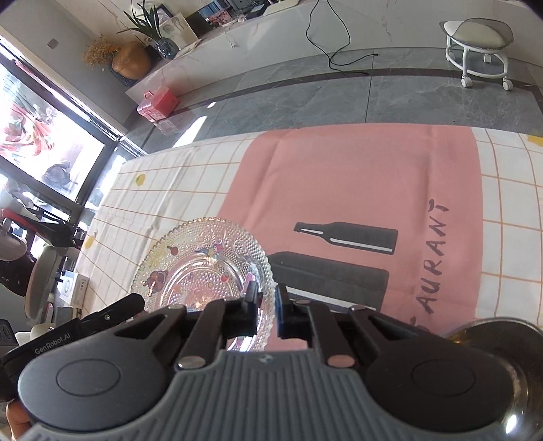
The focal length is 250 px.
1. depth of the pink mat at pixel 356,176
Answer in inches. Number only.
9.2
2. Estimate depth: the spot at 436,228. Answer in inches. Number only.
7.0
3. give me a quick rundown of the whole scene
A black gripper reaches over a table with a checked cloth and a pink mat, right at the edge of a clear round plate. A shiny round container sits at the lower right. Behind the table there's a grey tiled floor with a wheeled stool, a potted plant on a white surface, and a bright window on the left.
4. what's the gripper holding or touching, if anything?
looks like the rim of a clear plate
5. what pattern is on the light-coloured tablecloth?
a grid of thin lines
